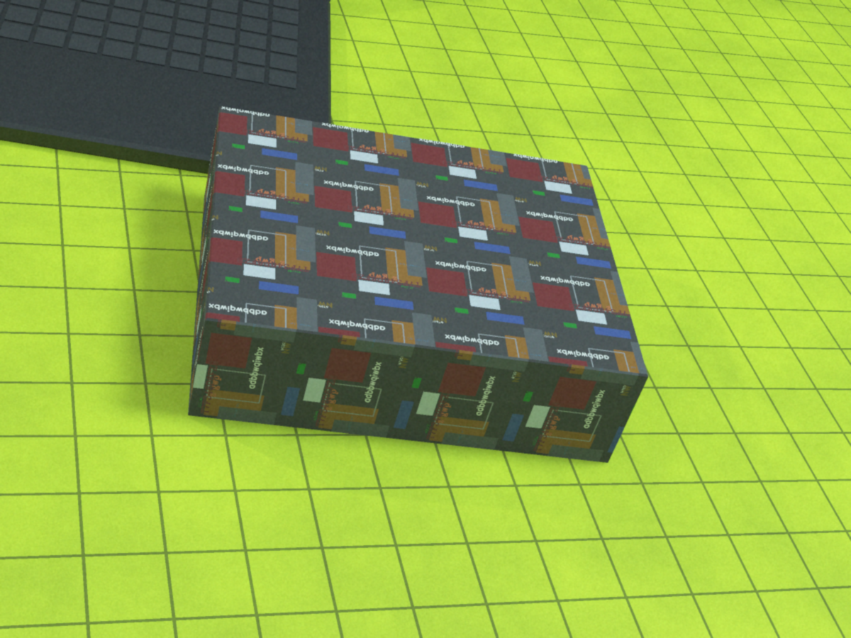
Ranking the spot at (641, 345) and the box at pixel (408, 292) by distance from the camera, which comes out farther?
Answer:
the spot at (641, 345)
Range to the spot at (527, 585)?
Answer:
about 572 mm
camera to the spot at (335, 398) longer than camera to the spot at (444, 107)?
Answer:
no
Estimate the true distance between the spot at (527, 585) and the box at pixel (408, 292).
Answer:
about 137 mm
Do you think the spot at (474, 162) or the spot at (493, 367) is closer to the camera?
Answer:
the spot at (493, 367)
